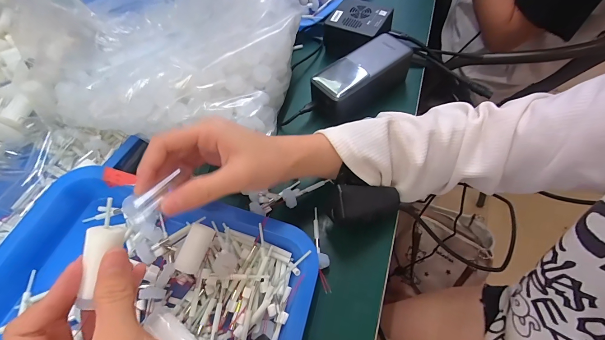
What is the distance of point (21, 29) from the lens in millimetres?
320

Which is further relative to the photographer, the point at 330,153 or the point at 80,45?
the point at 80,45

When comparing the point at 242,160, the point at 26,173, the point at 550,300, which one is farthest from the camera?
the point at 26,173

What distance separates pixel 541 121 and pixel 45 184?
49.4cm

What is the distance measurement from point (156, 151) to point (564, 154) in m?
0.312

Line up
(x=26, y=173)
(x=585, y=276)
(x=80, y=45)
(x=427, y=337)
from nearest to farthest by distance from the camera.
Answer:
(x=585, y=276), (x=26, y=173), (x=80, y=45), (x=427, y=337)

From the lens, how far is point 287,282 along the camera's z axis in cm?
26.1

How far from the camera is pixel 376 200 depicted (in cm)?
26.5

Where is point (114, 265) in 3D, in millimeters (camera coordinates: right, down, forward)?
(-112, 57, 171)

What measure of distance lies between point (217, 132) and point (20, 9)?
11.53 inches

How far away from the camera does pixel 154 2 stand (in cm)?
39.8

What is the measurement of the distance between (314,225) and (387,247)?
77mm

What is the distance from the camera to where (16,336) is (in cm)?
15.2

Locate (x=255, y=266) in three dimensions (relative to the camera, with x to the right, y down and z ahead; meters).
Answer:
(-0.044, 0.090, 0.269)

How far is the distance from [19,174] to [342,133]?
345 millimetres

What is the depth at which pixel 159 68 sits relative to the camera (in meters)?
0.299

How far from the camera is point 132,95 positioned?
29.6 cm

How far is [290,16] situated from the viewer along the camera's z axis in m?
0.350

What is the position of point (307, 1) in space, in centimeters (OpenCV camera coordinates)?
(0.8, -27.6, 46.9)

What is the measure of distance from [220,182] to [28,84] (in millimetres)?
300

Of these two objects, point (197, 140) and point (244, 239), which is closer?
point (197, 140)

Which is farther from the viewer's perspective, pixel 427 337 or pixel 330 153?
pixel 427 337

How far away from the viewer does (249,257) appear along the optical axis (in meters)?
0.263
